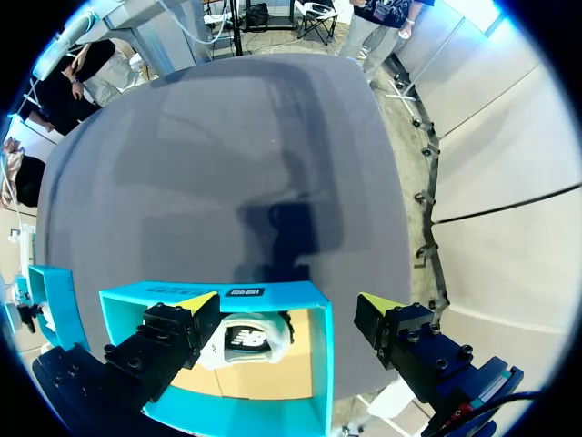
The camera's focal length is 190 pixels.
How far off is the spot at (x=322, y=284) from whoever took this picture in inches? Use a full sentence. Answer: Relative to the camera, the spot at (x=322, y=284) sits at a depth of 13.8 inches.
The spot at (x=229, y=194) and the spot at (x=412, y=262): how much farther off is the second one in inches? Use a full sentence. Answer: In this image, the spot at (x=412, y=262) is behind the spot at (x=229, y=194) by roughly 30.6 inches.
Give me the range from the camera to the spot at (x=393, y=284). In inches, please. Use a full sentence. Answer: The image puts the spot at (x=393, y=284) at a depth of 14.1 inches.
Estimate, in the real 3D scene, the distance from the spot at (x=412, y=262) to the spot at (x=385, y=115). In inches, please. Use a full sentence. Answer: The estimated distance from the spot at (x=385, y=115) to the spot at (x=412, y=262) is 47.3 inches.
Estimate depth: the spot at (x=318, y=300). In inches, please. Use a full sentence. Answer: Relative to the camera, the spot at (x=318, y=300) sits at a depth of 8.5 inches.
